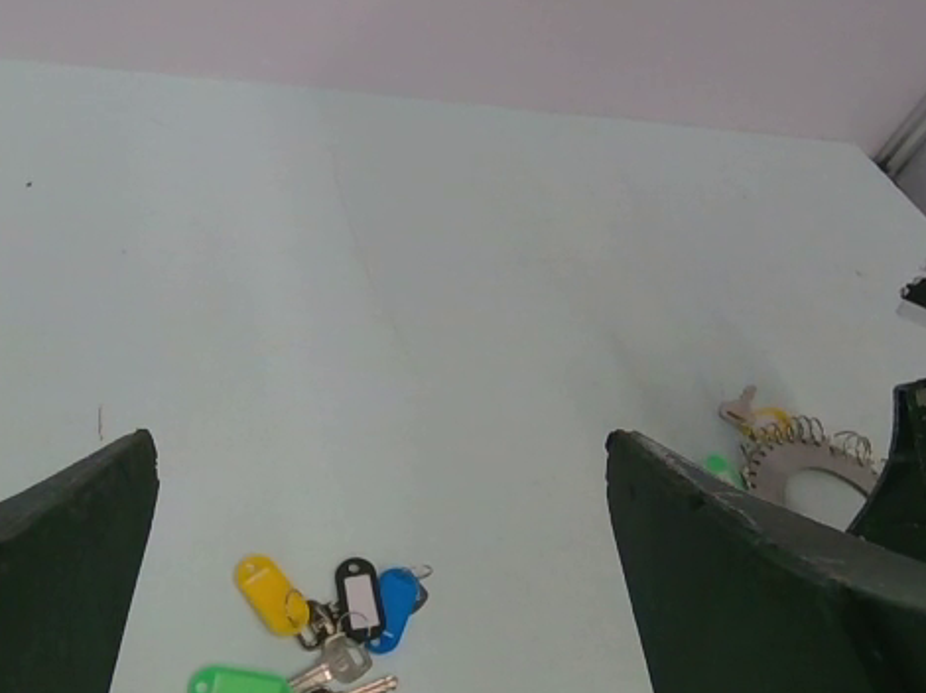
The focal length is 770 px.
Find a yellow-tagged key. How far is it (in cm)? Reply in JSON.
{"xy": [264, 583], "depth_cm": 39.3}
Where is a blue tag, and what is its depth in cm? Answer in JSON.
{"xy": [400, 587], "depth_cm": 41.1}
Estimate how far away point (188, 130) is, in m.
0.629
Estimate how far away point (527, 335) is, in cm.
56.9
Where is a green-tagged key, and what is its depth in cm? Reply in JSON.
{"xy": [219, 690], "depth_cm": 35.6}
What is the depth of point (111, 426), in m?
0.437
